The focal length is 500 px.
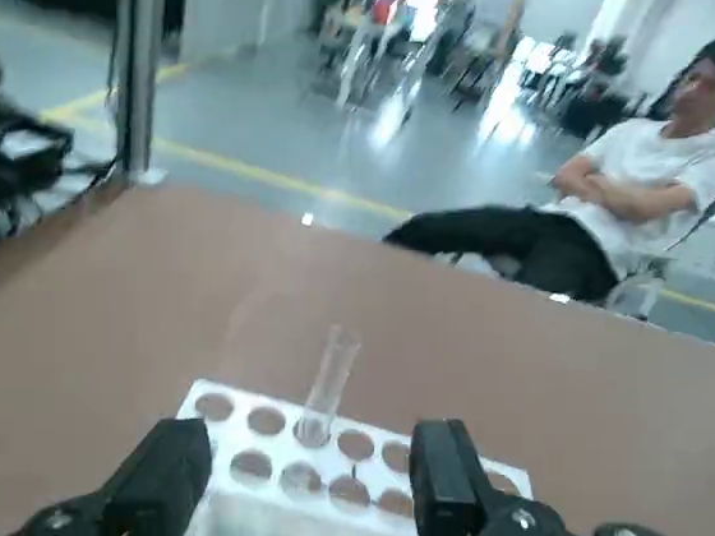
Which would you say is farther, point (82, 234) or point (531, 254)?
point (531, 254)

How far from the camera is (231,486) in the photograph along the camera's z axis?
25.4 centimetres

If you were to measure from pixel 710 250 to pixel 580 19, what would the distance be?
4720 millimetres

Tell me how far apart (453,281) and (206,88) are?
3.911m

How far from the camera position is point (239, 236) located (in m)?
0.663

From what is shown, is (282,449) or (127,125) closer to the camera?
(282,449)

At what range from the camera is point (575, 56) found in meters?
6.088

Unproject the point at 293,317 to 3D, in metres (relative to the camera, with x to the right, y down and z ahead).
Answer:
(-0.072, 0.055, 0.550)

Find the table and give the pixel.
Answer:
(250,282)

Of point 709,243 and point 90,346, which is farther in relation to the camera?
point 709,243

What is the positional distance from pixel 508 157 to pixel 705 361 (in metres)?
4.316

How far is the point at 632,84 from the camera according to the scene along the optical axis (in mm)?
6065

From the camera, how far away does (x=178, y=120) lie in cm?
327.3

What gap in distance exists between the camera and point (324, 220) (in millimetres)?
2608

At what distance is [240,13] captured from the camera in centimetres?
534.4

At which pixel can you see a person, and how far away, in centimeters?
[609,194], 153.7 centimeters

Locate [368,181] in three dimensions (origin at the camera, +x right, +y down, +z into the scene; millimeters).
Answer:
(69, -564, 3253)

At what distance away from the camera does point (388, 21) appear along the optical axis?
457.8 cm

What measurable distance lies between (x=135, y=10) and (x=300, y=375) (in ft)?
1.604
